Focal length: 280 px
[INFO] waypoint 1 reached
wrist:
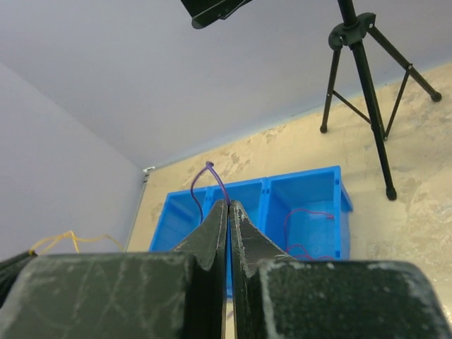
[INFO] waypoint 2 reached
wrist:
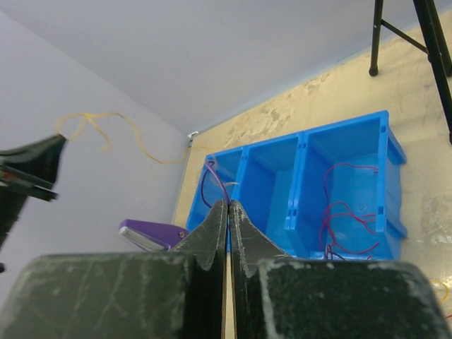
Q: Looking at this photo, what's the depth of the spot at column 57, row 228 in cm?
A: 74.4 cm
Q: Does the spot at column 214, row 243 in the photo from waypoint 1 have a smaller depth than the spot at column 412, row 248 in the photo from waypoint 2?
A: Yes
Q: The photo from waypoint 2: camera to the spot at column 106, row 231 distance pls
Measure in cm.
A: 83.6 cm
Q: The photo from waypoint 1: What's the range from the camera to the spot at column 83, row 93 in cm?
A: 86.0 cm
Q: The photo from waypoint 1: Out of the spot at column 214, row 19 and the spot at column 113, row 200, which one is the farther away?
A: The spot at column 113, row 200
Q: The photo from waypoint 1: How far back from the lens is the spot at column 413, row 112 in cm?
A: 62.5 cm
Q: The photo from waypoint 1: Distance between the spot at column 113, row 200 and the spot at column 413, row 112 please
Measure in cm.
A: 94.1 cm
